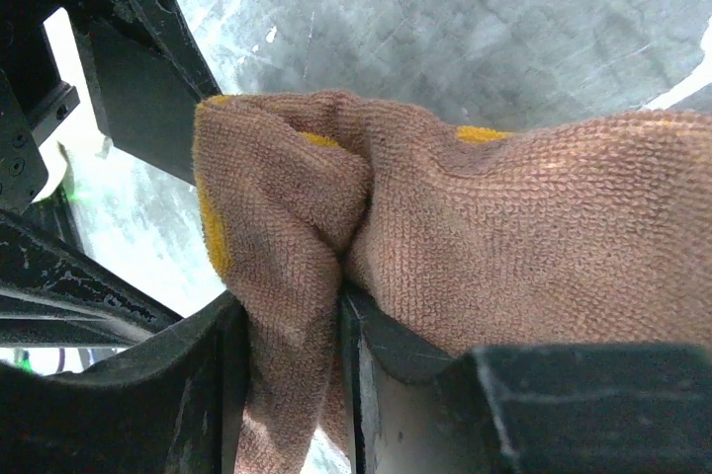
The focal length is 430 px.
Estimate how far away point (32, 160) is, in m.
0.14
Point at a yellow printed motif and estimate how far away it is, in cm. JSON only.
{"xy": [213, 222], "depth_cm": 11.9}
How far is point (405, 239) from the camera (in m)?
0.11
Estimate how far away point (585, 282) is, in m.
0.08
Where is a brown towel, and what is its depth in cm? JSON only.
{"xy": [536, 236], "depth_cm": 8.6}
